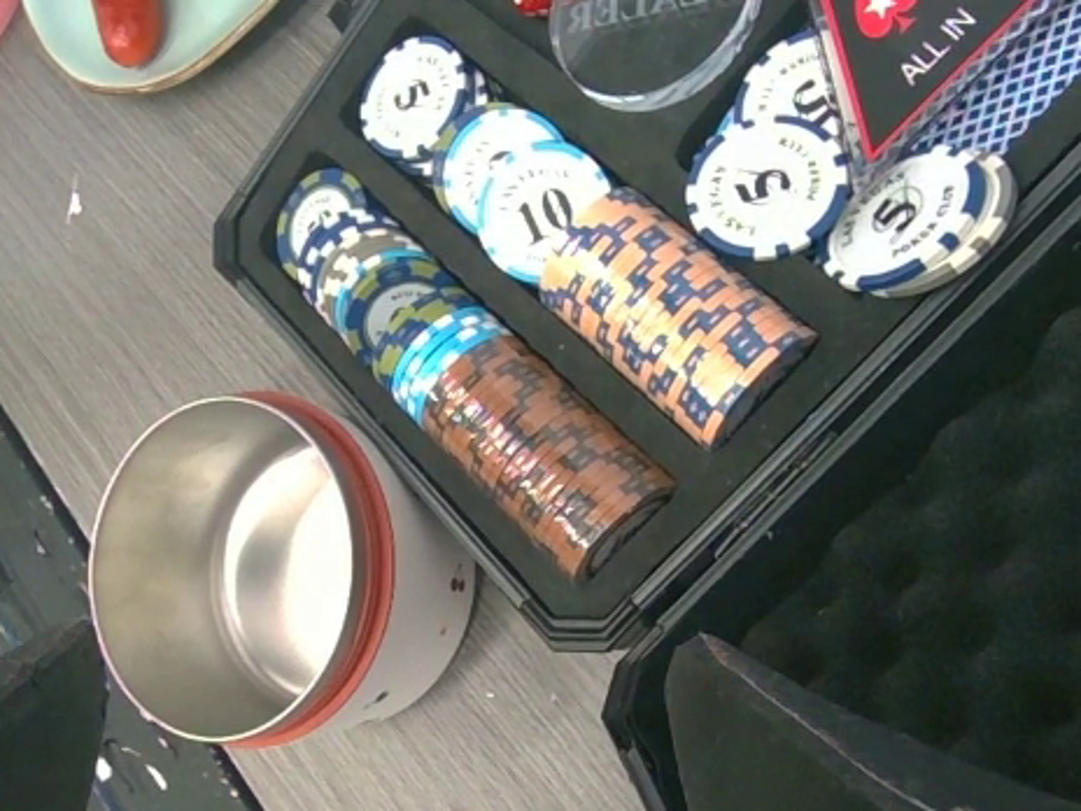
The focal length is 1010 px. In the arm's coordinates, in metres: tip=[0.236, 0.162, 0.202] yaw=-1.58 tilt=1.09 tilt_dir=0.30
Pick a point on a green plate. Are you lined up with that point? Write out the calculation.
Green plate: at (213, 19)
Going straight down, the gripper lands at: (700, 659)
Error right in the image ≈ -0.185 m
Error up in the image ≈ 0.268 m
Image right, in the arm's axes = (cos(yaw), sin(yaw)) = (cos(-1.58), sin(-1.58)) = (-0.009, -1.000)
Image up, in the arm's axes = (-sin(yaw), cos(yaw)) = (1.000, -0.009)
Move = error right × image right + error up × image up = -0.185 × (-0.009, -1.000) + 0.268 × (1.000, -0.009) = (0.270, 0.183) m
New position = tip + move = (0.236, 0.162) + (0.270, 0.183) = (0.506, 0.345) m
Distance to move = √(0.270² + 0.183²) = 0.326 m
Lined up (within 0.02 m)? 0.326 ≥ 0.02, so no
